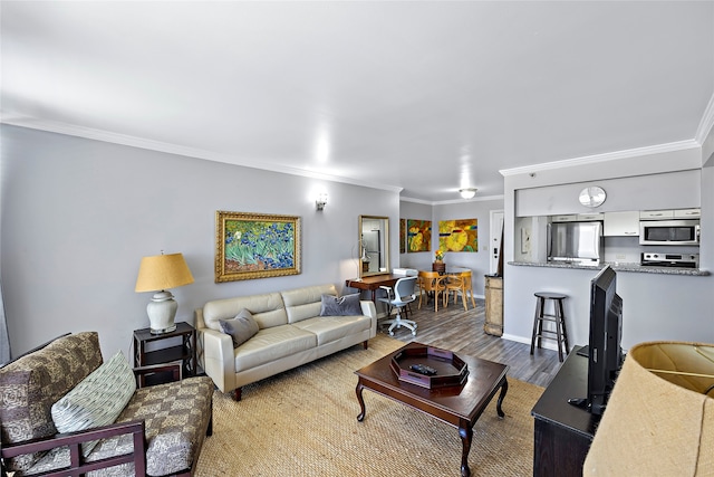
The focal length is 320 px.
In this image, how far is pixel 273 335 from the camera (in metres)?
3.31

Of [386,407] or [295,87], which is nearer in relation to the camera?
[295,87]

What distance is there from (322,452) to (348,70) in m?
2.42

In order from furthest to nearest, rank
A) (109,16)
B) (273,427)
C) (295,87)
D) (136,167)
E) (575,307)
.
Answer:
(575,307)
(136,167)
(273,427)
(295,87)
(109,16)

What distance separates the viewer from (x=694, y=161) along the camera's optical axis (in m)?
3.13

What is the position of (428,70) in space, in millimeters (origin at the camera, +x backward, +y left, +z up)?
(-1843, -414, 963)

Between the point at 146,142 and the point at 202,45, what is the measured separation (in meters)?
1.94

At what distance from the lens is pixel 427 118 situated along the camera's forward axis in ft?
8.42

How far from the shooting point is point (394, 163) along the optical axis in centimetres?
404

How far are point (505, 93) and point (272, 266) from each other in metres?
3.12

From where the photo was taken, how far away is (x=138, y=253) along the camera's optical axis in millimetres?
3076

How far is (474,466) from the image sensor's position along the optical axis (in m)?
2.02

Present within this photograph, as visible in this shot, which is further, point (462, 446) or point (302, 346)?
point (302, 346)

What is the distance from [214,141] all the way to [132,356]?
2.22 metres

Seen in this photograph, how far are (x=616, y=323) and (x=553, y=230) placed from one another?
414 centimetres

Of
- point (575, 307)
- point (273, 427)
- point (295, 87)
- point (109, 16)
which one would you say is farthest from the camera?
point (575, 307)

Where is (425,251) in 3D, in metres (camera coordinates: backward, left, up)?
(-7.67, -1.64, -0.32)

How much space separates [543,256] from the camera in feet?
15.6

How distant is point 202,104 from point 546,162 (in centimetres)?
376

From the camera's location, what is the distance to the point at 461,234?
750cm

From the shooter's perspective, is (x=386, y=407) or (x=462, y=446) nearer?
(x=462, y=446)

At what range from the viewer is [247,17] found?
1.42 metres

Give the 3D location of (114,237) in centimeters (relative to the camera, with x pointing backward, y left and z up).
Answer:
(-294, 223, 1)
